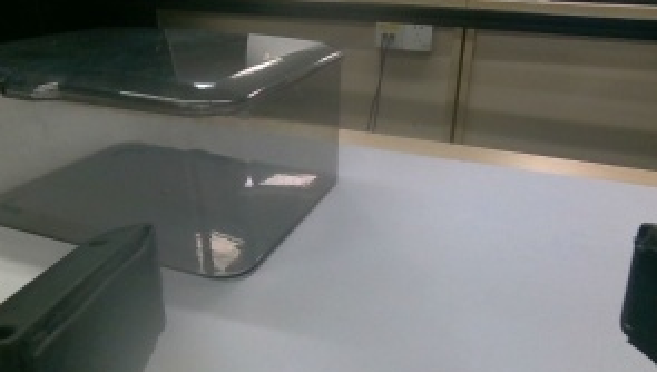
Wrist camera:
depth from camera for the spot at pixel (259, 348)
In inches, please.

8.7 inches

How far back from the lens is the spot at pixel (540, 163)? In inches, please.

19.0 inches

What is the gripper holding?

nothing

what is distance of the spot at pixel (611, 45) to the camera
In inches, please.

51.4 inches

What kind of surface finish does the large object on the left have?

smooth, shiny and see-through

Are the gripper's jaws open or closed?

open

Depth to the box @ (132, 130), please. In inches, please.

9.7 inches

